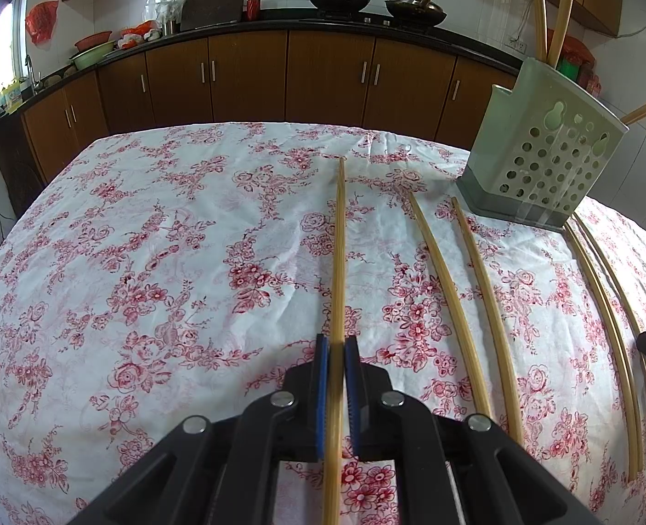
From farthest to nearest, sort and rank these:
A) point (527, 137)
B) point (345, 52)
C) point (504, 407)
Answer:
point (345, 52), point (527, 137), point (504, 407)

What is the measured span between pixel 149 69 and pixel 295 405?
5.393 feet

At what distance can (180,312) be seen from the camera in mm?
134

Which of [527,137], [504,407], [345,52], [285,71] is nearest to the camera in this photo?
[504,407]

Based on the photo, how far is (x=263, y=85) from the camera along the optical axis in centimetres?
111.6

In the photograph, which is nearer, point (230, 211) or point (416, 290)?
point (416, 290)

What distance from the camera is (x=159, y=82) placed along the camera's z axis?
3.458 ft

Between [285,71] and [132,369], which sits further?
[285,71]

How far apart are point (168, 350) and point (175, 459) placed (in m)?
0.08

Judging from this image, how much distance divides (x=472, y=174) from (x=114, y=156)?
385mm

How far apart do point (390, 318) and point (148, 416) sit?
0.13 meters

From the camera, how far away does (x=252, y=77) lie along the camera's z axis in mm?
1081

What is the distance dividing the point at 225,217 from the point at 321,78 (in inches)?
47.65

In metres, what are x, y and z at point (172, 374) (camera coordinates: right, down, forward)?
(-0.072, 0.052, 0.111)

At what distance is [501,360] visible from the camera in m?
0.12

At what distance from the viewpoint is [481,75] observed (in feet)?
3.13

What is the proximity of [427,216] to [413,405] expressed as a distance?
16.2 centimetres

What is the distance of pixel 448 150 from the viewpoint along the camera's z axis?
0.30 metres

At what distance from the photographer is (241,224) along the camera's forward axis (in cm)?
18.1

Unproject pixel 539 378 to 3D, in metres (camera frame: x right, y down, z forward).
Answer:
(0.126, 0.066, 0.118)

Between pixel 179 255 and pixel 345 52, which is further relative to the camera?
pixel 345 52

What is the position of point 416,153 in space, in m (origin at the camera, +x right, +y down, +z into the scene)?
(0.098, -0.117, 0.274)

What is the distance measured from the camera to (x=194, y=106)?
1.18 m
